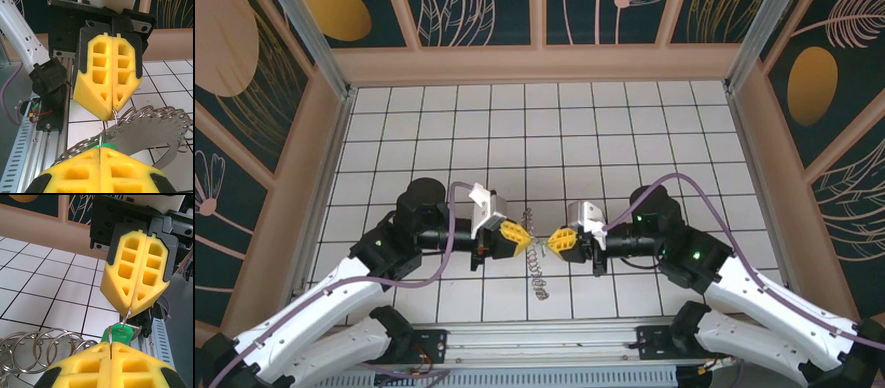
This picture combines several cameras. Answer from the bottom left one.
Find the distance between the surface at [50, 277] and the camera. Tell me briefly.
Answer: The estimated depth of the surface at [50, 277] from the camera is 0.547 m.
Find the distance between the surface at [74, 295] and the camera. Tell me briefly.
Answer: The estimated depth of the surface at [74, 295] from the camera is 0.503 m.
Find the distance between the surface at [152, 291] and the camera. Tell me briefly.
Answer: The estimated depth of the surface at [152, 291] from the camera is 0.113 m.
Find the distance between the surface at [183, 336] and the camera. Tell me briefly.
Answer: The estimated depth of the surface at [183, 336] from the camera is 0.448 m.
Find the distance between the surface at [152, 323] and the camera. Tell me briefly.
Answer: The estimated depth of the surface at [152, 323] from the camera is 0.467 m.
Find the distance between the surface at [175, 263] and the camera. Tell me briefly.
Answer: The estimated depth of the surface at [175, 263] from the camera is 0.166 m.
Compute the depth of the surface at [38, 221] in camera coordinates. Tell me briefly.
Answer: The z-distance from the camera to the surface at [38, 221] is 0.698 m.
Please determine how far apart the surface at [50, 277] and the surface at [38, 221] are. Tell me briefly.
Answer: The straight-line distance between the surface at [50, 277] and the surface at [38, 221] is 0.309 m.
